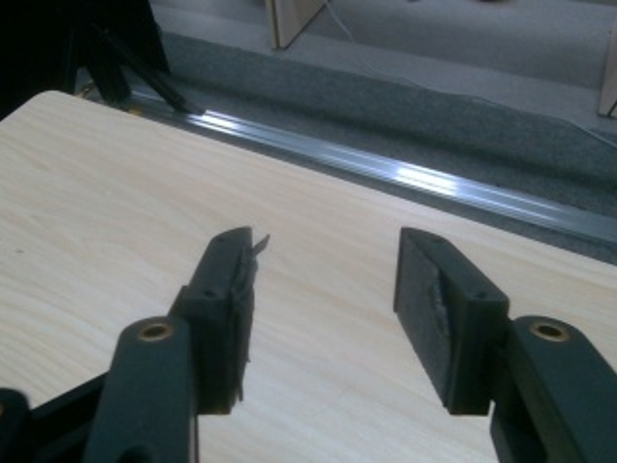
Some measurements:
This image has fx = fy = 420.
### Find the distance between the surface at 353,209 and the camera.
~0.40 m

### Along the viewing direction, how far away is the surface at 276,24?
~1.55 m

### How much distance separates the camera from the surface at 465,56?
~1.56 m

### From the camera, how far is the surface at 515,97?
~1.41 m

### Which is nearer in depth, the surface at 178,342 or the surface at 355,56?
the surface at 178,342

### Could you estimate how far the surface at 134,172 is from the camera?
~0.44 m

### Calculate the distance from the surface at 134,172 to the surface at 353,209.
~0.24 m

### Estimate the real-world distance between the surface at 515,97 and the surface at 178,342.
~1.59 m

